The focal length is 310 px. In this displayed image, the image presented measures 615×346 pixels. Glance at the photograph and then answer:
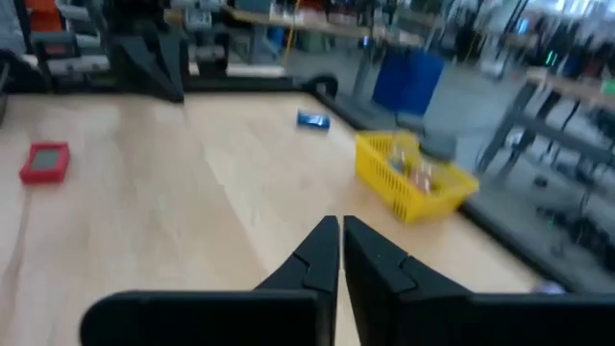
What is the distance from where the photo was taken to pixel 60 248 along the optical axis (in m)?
0.27

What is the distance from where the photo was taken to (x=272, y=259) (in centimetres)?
31.5

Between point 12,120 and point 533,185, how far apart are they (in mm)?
3054

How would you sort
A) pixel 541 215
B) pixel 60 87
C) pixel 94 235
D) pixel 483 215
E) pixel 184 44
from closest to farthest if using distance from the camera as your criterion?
pixel 94 235, pixel 184 44, pixel 483 215, pixel 60 87, pixel 541 215

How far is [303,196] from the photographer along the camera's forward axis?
0.41 metres

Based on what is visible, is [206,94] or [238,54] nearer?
[206,94]

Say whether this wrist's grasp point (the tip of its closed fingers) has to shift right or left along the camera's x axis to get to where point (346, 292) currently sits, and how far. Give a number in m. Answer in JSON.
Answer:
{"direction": "right", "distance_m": 0.026}

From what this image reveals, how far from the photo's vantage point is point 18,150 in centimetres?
36.7

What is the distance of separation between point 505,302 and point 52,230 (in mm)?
366

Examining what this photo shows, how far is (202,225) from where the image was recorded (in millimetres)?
333

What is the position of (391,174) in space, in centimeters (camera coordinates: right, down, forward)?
(10.9, 0.2, 41.0)

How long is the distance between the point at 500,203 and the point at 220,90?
219.9 cm

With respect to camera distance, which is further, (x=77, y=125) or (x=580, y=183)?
(x=580, y=183)

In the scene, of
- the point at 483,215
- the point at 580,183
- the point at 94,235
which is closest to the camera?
the point at 94,235

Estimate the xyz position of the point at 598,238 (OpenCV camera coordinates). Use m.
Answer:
(1.842, 0.420, 1.961)

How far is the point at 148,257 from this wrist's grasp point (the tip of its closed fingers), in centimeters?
24.6

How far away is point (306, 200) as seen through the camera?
40.8 centimetres

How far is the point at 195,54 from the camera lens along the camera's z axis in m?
0.38

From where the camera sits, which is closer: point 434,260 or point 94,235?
point 94,235

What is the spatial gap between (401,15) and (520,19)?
1.65 m

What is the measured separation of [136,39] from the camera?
30.3 centimetres

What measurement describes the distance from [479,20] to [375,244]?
19.207 feet

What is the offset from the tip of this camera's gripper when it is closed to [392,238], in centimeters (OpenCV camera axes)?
(9.2, 6.2, 27.1)

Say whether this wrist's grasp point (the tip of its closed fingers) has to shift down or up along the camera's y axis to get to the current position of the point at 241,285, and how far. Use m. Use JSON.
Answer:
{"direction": "down", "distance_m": 0.084}

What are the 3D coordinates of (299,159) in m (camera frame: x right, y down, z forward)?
(-0.015, -0.022, 0.490)

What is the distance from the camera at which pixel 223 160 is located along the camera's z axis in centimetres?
44.1

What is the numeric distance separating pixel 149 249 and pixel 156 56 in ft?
0.64
